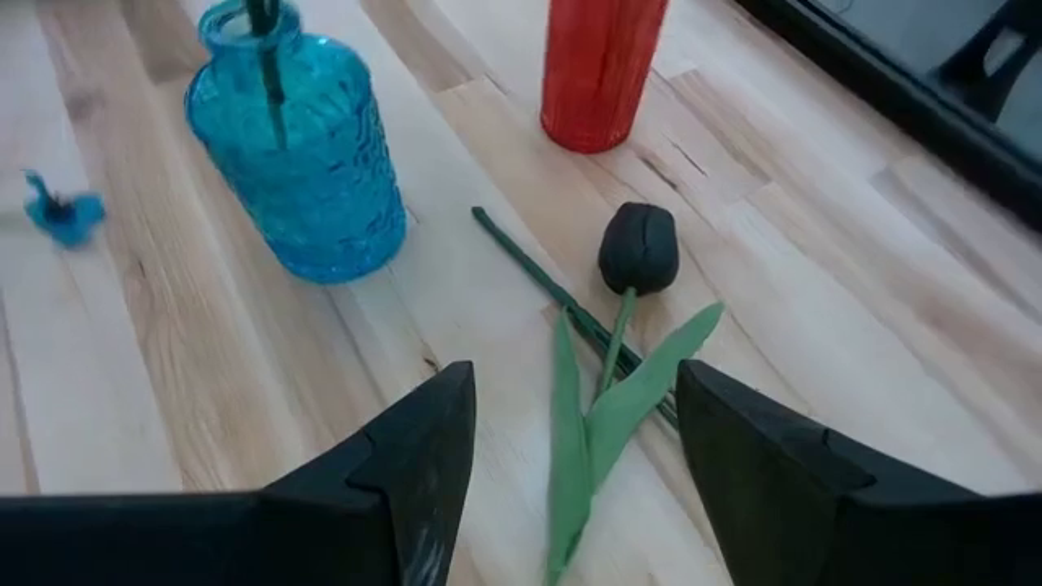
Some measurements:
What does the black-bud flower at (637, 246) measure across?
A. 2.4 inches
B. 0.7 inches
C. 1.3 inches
C
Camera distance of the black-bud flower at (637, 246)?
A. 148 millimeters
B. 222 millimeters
B
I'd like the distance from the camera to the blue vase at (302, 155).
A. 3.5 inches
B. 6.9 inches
B
